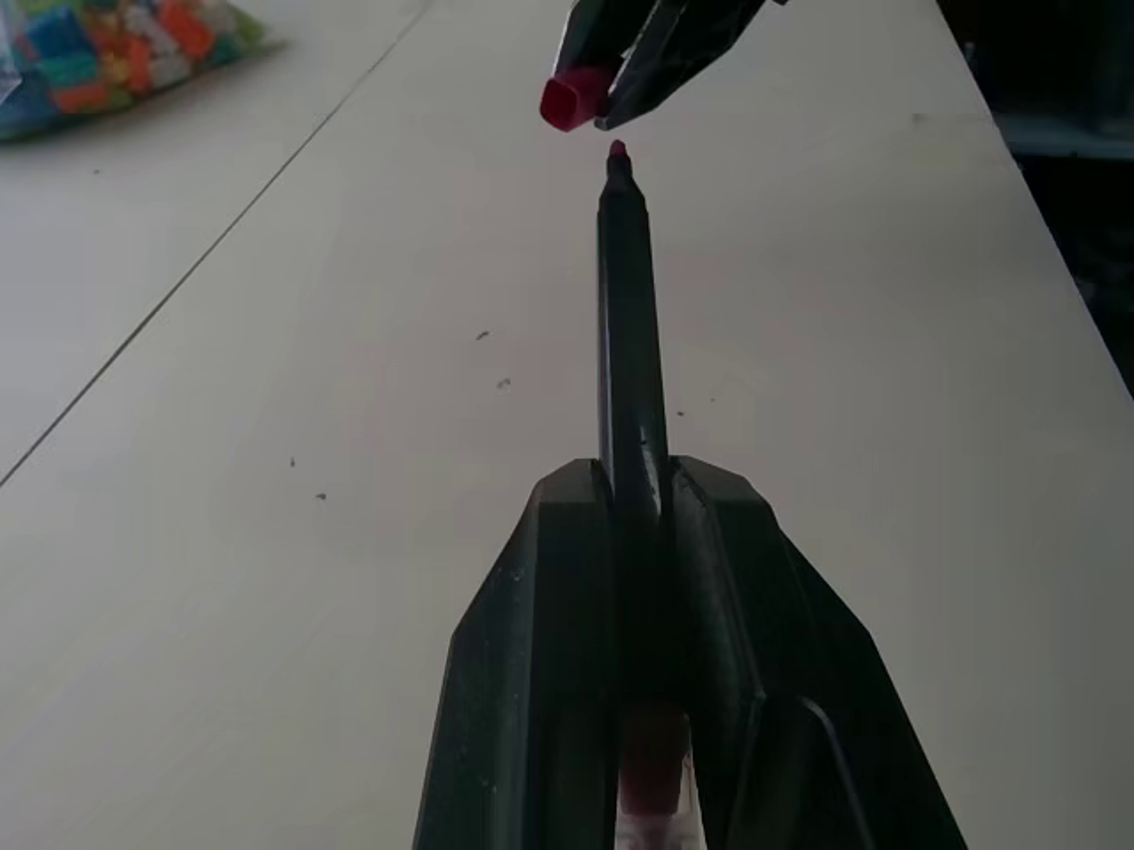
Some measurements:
> is the red cap at [573, 101] thinner than 3 cm across
Write 1 for yes and 0 for no.
1
